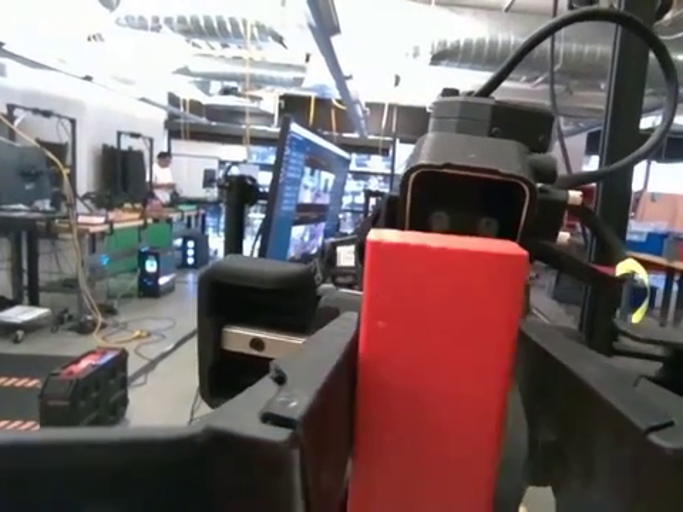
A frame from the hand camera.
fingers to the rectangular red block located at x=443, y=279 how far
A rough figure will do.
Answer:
1 inch
